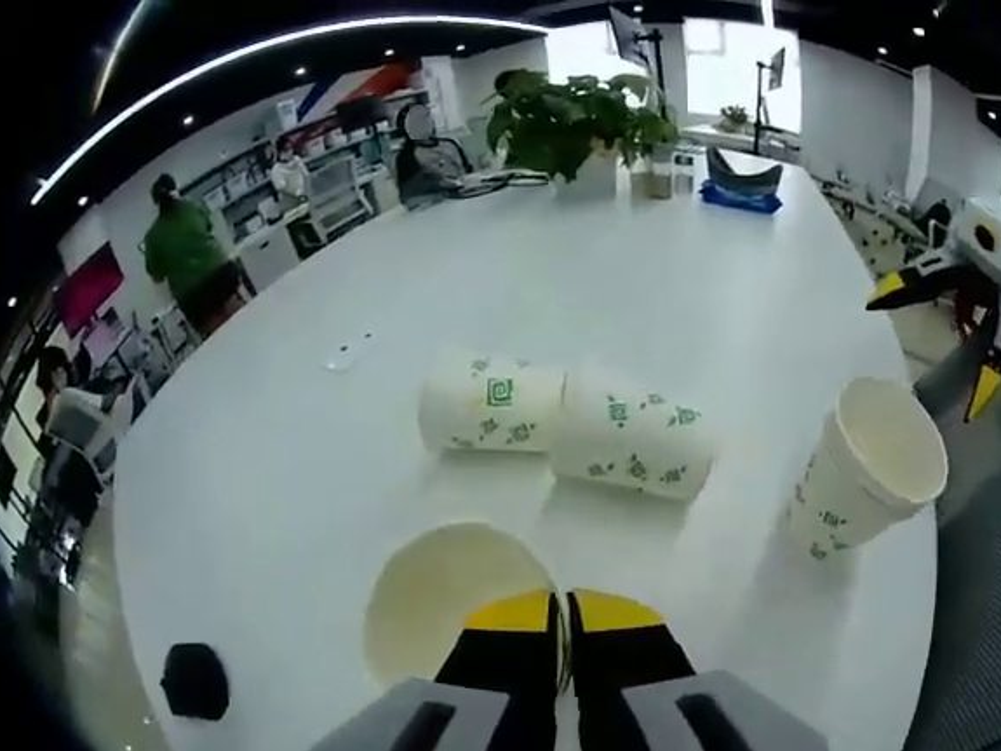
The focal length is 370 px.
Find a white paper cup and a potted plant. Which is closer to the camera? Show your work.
White paper cup: pixel (624, 436), depth ≈ 18.6 cm
Potted plant: pixel (728, 126), depth ≈ 262.6 cm
Compare the depths: 18.6 < 262.6
Answer: white paper cup
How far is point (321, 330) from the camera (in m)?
0.43
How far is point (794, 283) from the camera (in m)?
0.39
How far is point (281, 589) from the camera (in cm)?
19.2
